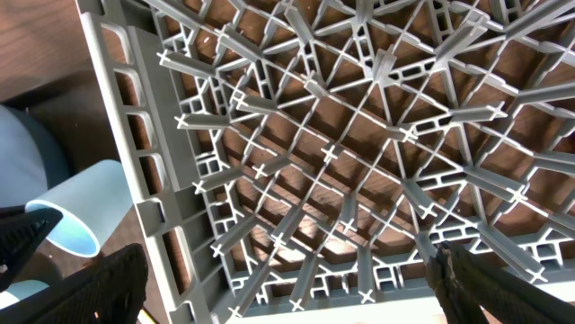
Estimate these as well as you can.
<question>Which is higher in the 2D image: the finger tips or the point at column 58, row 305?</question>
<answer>The finger tips</answer>
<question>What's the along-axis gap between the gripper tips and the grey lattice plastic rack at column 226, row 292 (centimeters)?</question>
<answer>16.0 centimeters</answer>
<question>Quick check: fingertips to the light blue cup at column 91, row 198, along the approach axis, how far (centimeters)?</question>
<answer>17.1 centimeters</answer>
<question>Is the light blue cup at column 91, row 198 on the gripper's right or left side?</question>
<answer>Left</answer>
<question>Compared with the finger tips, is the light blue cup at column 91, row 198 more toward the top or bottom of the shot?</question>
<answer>Top</answer>
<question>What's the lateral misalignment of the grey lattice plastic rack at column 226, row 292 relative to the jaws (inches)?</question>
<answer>Left by 2.6 inches</answer>
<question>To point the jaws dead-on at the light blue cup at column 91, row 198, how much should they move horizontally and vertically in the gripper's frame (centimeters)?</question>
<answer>Left by 19.2 centimeters; down by 8.1 centimeters</answer>
